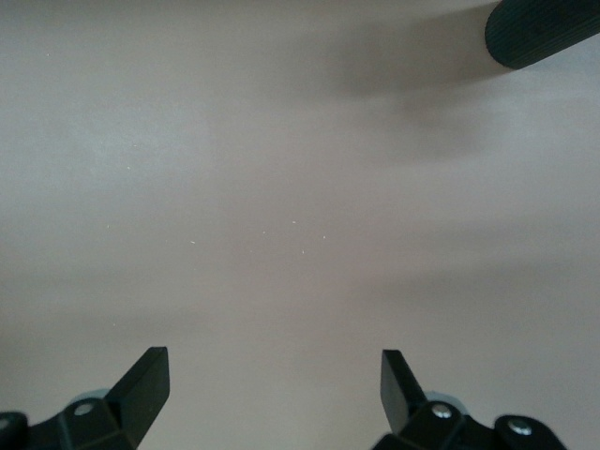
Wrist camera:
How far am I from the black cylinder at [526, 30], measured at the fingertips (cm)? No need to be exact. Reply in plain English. Straight-line range from the fingertips to the black cylinder at [526, 30]: 44 cm.
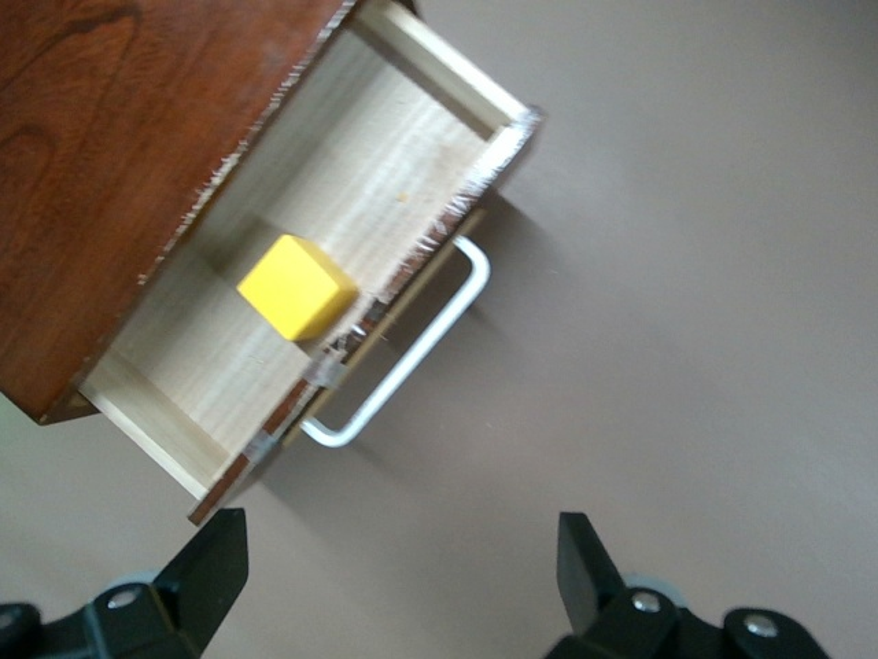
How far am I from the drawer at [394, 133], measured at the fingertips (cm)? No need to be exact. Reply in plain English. Straight-line range from the fingertips to the drawer at [394, 133]: 29 cm.
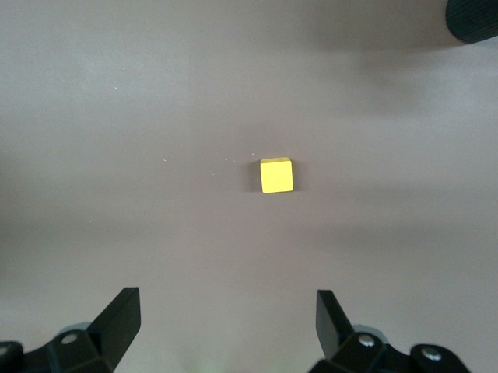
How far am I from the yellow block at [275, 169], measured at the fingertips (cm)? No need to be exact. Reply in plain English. Straight-line range from the fingertips to the yellow block at [275, 169]: 31 cm.
